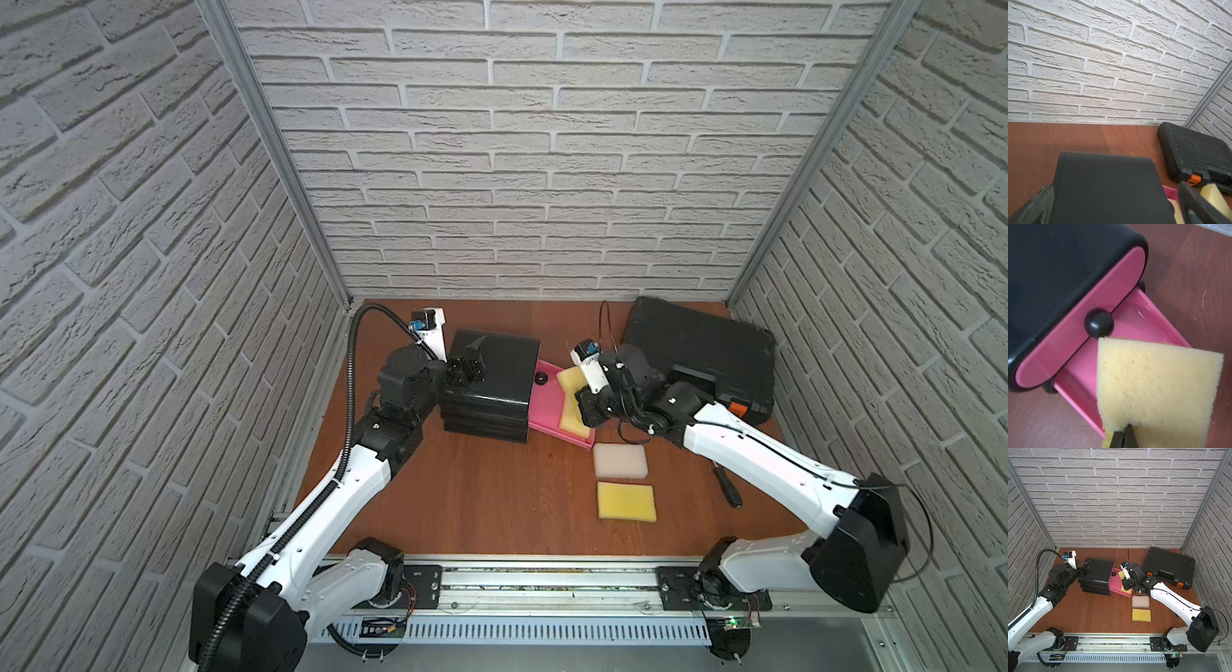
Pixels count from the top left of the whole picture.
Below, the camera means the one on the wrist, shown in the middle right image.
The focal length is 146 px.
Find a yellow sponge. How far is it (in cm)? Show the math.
Pixel: (1155, 381)
Edge pixels: (1097, 406), (1210, 418)
Size in the image = √((1210 − 1097)² + (418 − 406)²) = 114 px
Real size ≈ 6.7 cm
Depth = focal length × real size ÷ size in the image = 146 × 6.7 ÷ 114 = 8.6 cm
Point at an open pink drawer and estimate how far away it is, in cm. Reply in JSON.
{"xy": [1079, 403], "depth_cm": 19.3}
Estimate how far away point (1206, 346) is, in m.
0.284
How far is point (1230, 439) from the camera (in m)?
0.240
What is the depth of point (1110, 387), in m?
0.086
